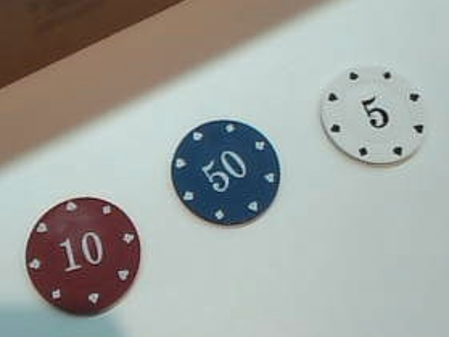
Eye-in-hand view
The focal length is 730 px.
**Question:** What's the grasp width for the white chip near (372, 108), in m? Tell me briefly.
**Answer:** For the white chip near (372, 108), the width is 0.038 meters.

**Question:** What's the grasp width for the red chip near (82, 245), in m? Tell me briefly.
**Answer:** For the red chip near (82, 245), the width is 0.038 meters.

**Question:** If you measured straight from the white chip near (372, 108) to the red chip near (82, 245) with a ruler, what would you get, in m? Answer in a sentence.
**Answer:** As the crow flies, the white chip near (372, 108) to the red chip near (82, 245) is 0.117 meters.

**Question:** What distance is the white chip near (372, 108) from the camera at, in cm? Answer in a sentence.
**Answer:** The white chip near (372, 108) has a depth from the camera of 27.0 centimeters.

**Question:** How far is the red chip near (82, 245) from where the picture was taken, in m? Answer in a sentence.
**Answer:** The z-distance from the camera to the red chip near (82, 245) is 0.248 meters.

